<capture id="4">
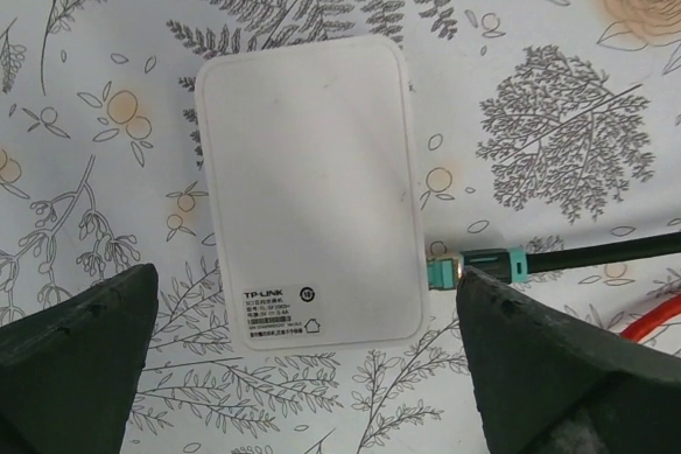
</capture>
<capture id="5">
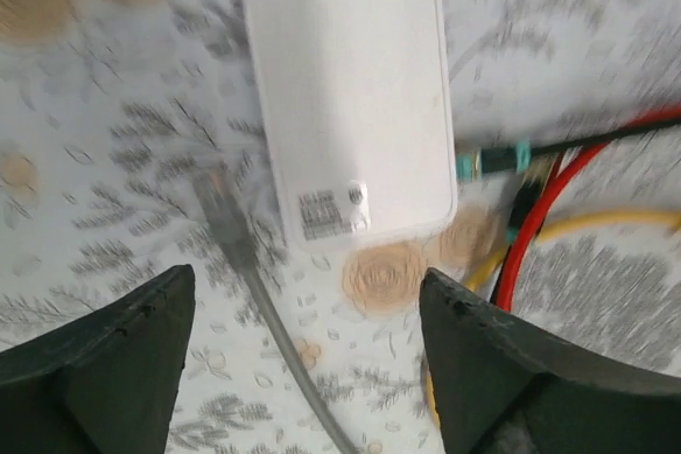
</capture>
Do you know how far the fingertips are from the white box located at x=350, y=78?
roughly 8.0 centimetres
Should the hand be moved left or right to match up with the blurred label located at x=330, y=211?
right
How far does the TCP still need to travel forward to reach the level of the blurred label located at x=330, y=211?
roughly 4.5 centimetres
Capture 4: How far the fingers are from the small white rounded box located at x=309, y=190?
roughly 3.1 centimetres
